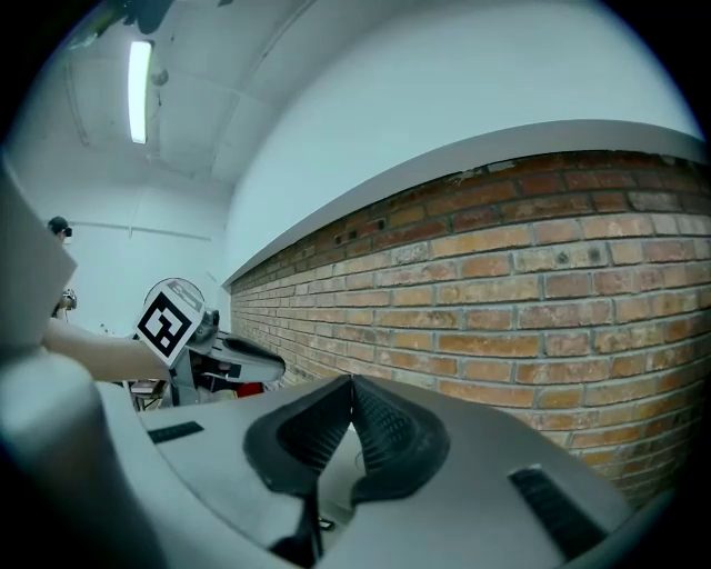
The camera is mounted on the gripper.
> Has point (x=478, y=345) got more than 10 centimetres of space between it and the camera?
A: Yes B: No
A: Yes
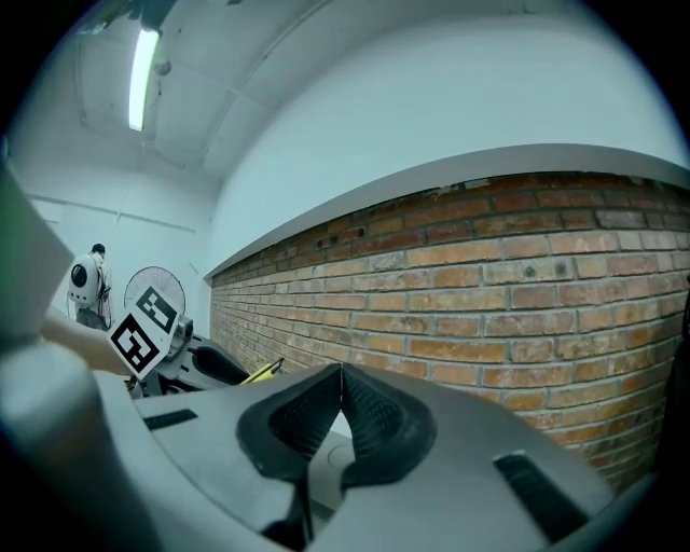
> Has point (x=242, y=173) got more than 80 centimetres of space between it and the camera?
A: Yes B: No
A: Yes
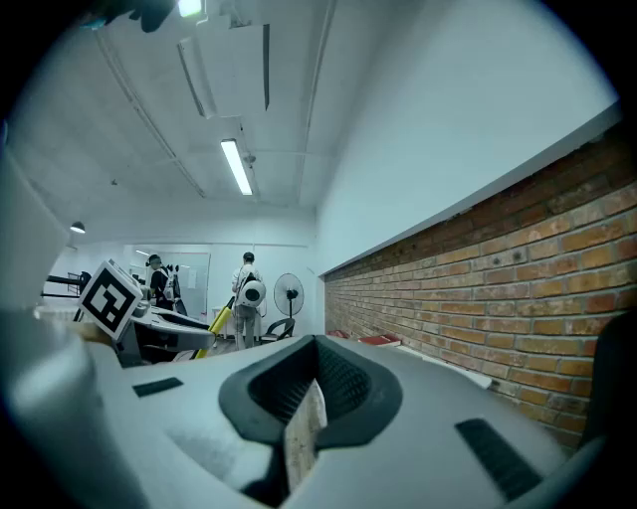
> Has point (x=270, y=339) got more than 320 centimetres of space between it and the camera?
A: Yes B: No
B: No
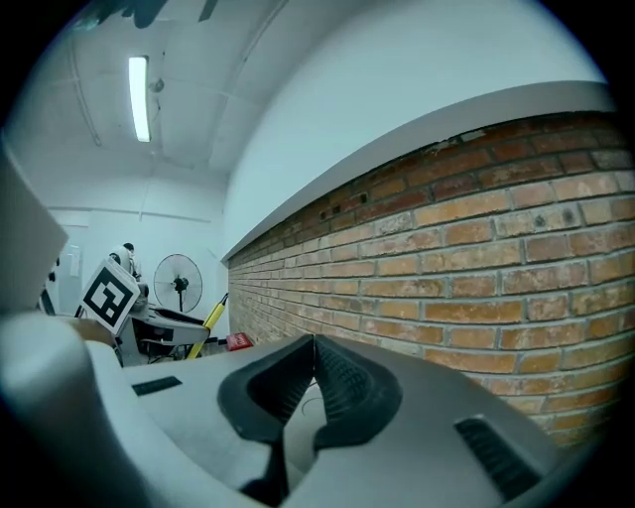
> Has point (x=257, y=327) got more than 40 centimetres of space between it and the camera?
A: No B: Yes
B: Yes
